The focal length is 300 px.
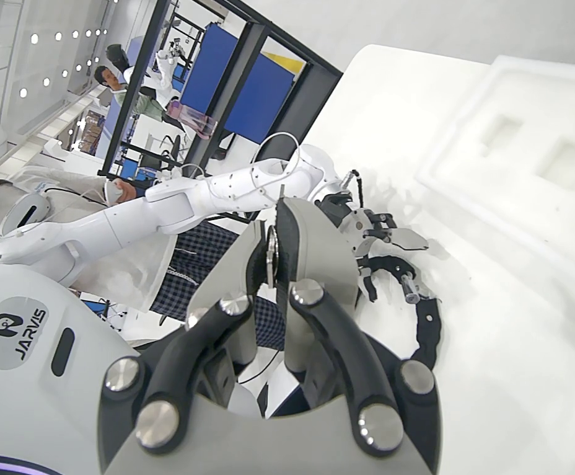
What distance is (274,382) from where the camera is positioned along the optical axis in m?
1.02

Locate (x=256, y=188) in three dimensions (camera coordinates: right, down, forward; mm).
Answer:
(-65, -97, 574)

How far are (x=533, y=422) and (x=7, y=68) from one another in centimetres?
762.1

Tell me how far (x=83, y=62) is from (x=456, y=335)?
24.818ft

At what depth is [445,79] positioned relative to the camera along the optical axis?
0.49 meters

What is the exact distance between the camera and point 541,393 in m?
0.30

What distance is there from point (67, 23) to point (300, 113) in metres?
6.57

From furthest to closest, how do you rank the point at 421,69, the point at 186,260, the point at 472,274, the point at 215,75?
the point at 215,75 > the point at 186,260 > the point at 421,69 > the point at 472,274

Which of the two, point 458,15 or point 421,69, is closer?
point 421,69

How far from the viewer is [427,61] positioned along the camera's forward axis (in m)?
0.53

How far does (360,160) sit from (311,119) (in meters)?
0.67

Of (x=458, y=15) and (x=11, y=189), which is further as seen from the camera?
(x=458, y=15)

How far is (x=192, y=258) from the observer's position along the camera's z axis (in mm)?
1060

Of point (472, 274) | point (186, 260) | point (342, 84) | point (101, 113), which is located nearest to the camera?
point (472, 274)

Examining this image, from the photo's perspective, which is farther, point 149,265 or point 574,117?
point 149,265

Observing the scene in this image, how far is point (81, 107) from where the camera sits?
5421 millimetres

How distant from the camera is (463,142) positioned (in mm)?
408

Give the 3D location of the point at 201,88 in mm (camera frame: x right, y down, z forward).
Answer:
(-561, -945, 1801)

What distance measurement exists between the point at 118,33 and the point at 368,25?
5884 mm

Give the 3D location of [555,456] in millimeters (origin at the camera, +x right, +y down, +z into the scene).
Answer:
(263, 216, 278)

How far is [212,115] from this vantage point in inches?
48.78

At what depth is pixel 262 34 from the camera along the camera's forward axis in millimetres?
916

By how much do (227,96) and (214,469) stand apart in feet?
3.92
